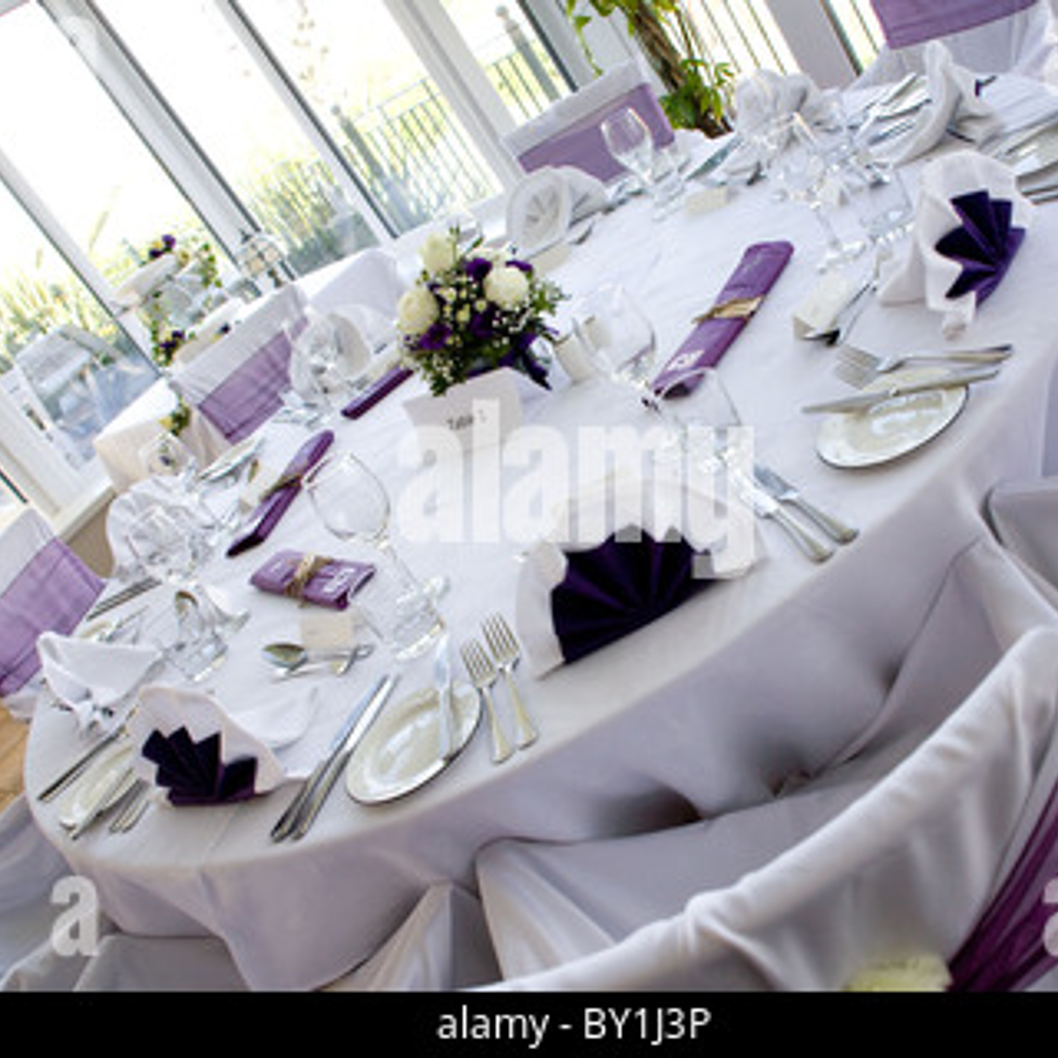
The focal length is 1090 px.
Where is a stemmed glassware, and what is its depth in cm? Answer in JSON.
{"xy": [371, 524], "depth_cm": 122.2}
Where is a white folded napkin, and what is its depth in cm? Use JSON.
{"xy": [626, 524], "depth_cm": 103.0}
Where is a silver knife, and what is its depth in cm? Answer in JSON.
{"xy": [904, 388], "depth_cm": 109.2}
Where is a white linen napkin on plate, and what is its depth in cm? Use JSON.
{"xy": [937, 223], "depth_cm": 121.9}
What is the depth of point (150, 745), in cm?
114.2
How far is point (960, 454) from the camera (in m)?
1.00
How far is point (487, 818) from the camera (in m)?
0.98
